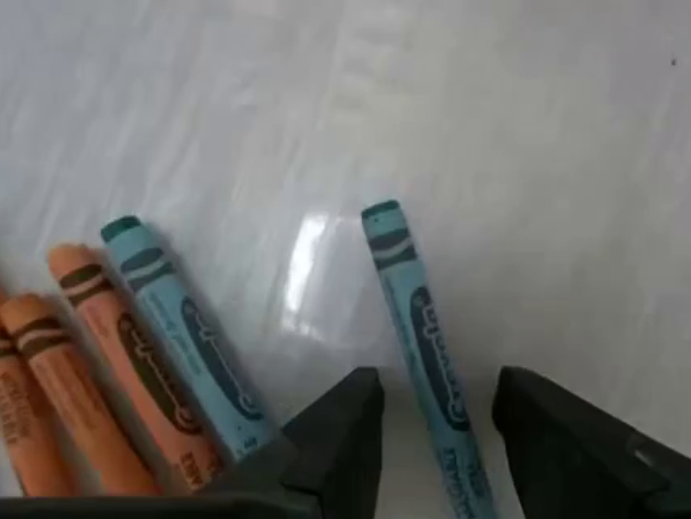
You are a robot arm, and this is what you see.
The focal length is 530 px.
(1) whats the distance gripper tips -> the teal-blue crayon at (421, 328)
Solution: around 16mm
